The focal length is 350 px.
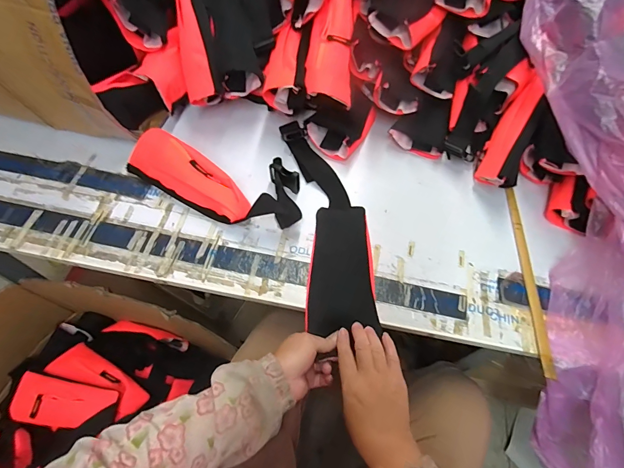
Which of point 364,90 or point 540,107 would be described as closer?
point 540,107

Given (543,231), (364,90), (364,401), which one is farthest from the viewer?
(364,90)

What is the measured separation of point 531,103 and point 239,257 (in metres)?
0.530

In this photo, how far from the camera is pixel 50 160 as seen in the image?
0.635m

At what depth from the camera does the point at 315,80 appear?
597 mm

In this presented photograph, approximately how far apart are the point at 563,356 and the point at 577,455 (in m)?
0.154

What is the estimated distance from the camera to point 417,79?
0.620 metres

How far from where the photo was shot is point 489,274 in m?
0.548

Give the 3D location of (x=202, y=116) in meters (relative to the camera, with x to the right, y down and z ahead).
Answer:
(-0.217, -0.236, 0.708)

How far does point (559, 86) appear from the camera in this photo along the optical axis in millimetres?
470

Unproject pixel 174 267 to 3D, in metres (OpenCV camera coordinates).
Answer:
(-0.210, 0.050, 0.544)

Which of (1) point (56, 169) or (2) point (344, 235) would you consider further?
(1) point (56, 169)

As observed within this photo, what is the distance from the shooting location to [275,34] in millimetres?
636

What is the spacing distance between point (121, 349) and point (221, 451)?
0.688 meters

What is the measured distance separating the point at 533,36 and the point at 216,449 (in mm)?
684

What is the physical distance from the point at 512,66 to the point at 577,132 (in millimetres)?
171

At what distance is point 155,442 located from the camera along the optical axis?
13.68 inches

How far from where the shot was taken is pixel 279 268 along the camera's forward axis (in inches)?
21.61

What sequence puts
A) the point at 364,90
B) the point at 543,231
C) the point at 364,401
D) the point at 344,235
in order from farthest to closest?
the point at 364,90 → the point at 543,231 → the point at 344,235 → the point at 364,401

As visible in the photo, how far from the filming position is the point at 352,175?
2.117 feet

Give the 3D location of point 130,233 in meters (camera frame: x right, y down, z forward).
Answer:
(-0.289, -0.001, 0.571)

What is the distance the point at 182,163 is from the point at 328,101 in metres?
0.286
